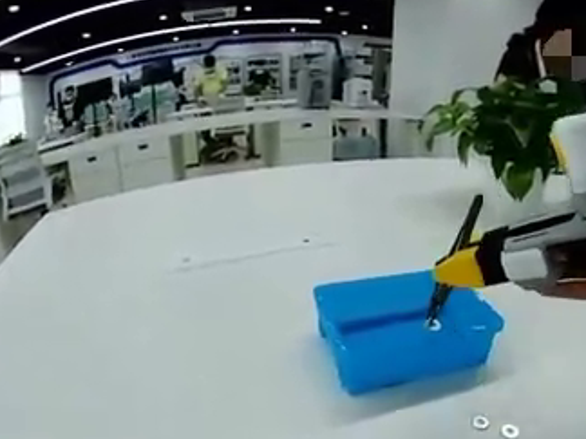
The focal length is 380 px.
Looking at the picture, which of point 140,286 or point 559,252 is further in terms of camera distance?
point 140,286

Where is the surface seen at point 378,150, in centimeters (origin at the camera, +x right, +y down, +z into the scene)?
(83.8, -70.9, 375.1)

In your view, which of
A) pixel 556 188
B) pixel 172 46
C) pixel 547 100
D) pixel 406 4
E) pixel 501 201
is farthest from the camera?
pixel 172 46

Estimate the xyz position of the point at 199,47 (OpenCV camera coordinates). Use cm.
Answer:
(-135.0, -241.5, 484.8)

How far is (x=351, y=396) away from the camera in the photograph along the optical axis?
0.316 meters

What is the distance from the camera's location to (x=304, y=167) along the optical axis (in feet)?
3.726

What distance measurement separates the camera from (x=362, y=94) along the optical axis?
10.700 ft

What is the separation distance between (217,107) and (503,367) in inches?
172.95

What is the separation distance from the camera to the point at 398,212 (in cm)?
75.9

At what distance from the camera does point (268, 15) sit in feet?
15.661

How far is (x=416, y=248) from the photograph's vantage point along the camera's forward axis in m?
0.598

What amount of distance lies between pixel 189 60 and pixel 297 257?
506.0 centimetres

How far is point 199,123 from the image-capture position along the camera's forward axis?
260.7 centimetres

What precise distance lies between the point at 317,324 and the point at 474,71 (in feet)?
9.399

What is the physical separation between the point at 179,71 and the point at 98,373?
5.140m

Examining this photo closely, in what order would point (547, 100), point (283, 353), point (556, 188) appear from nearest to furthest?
point (283, 353)
point (547, 100)
point (556, 188)

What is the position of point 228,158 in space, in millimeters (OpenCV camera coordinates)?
(-787, -760, 4586)

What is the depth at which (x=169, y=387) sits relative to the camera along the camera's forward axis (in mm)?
341

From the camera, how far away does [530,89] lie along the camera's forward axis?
62.6cm

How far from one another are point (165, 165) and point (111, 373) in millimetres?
2246

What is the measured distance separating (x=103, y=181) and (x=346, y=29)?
402.6 centimetres

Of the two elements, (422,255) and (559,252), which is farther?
(422,255)

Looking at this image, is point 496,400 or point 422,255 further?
point 422,255
